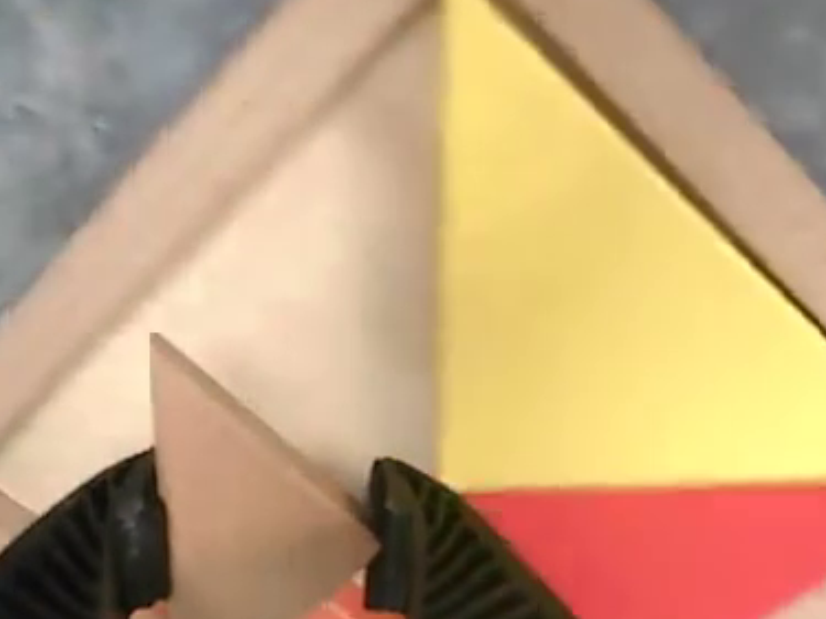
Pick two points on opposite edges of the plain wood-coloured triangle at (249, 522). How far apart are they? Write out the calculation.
Actual size: about 2.4 cm
Opposite edges: (168, 528), (360, 515)
Apparent size = sqrt((360 - 168)^2 + (528 - 515)^2) = 192 px
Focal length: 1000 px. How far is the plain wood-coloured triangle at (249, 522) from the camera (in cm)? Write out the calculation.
Distance = focal length * actual size / apparent size = 1000 * 2.4 / 192 = 12.5 cm
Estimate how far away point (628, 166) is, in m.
0.124
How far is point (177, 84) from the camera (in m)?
0.127
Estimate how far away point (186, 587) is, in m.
0.123
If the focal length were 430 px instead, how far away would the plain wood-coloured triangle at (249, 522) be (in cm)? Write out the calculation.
Distance = focal length * actual size / apparent size = 430 * 2.4 / 192 = 5.4 cm
